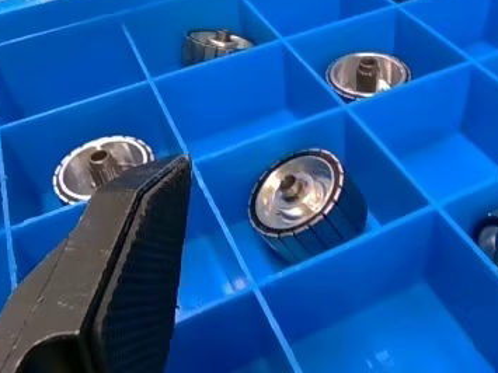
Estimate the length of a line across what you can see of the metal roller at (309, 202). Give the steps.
Actual size ~ 3.2 cm
Opposite edges: (260, 232), (350, 178)
Apparent size = sqrt((350 - 260)**2 + (232 - 178)**2) = 105 px
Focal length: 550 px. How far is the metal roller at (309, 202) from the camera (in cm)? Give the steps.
Distance = focal length * actual size / apparent size = 550 * 3.2 / 105 = 16.8 cm
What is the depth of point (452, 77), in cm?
20.5
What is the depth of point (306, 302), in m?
0.15
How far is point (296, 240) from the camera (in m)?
0.16
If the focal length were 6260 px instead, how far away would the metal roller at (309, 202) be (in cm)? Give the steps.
Distance = focal length * actual size / apparent size = 6260 * 3.2 / 105 = 190.8 cm
